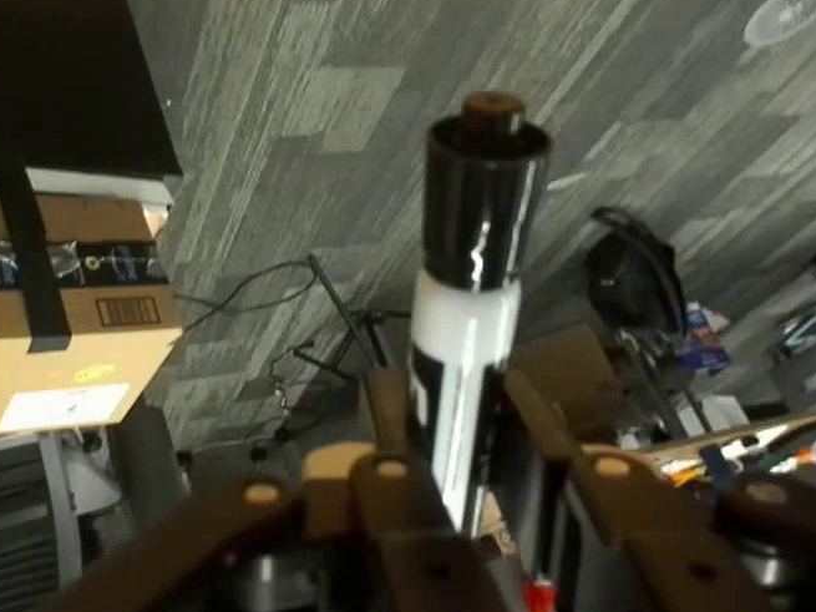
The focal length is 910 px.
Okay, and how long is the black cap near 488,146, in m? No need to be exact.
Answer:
About 0.03 metres.
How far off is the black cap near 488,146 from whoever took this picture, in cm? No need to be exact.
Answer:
It's roughly 13 centimetres from the lens.
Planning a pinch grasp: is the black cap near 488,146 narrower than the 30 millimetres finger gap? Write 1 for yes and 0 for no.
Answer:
1
